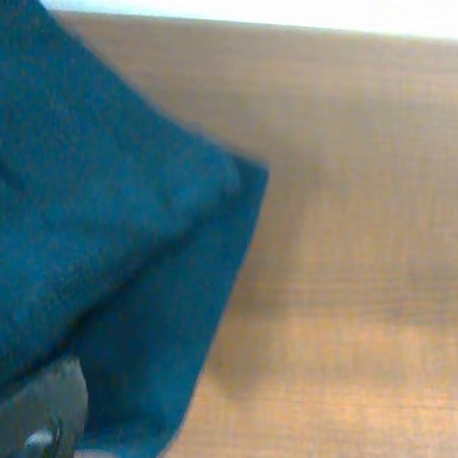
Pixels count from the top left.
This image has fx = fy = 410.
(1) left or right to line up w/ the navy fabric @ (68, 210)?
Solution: That's left.
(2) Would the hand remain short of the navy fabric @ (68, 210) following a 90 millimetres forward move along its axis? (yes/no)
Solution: yes
